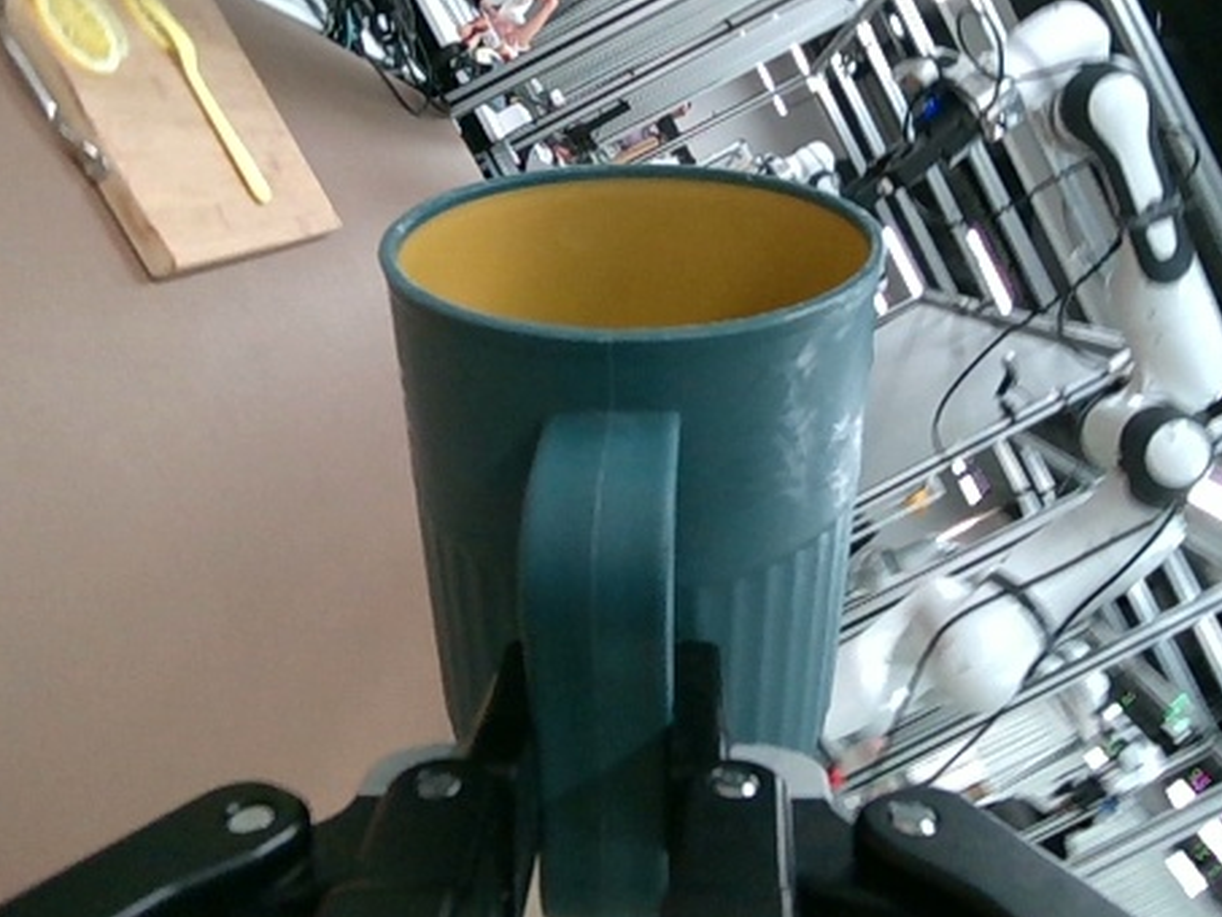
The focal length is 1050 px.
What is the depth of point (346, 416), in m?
0.759
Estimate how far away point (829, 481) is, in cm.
16.3
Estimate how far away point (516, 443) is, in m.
0.148
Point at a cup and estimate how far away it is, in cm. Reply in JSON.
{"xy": [632, 346], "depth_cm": 13.8}
